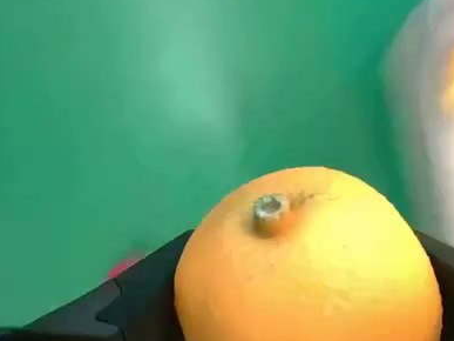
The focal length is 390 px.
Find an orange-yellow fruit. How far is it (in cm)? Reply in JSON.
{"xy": [309, 300], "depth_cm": 6.6}
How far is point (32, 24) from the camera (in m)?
0.196
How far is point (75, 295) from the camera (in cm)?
21.4
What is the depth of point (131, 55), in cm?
20.1
